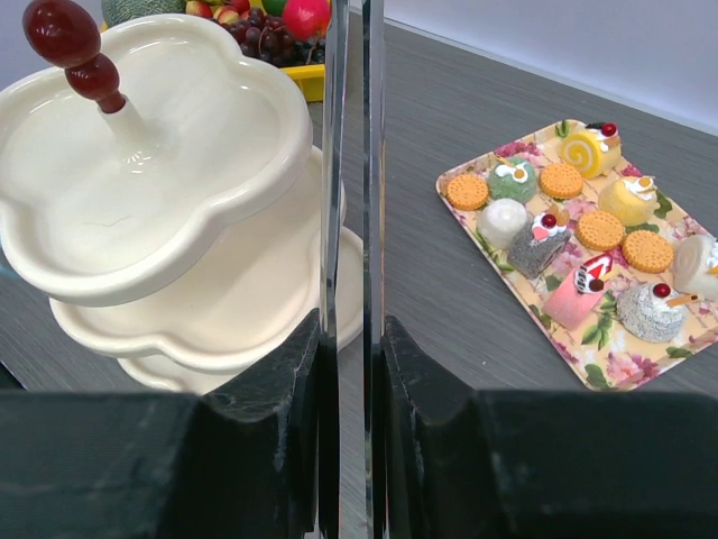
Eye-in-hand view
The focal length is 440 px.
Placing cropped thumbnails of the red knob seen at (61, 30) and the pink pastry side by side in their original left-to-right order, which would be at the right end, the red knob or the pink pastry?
the pink pastry
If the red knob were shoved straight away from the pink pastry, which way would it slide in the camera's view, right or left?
left
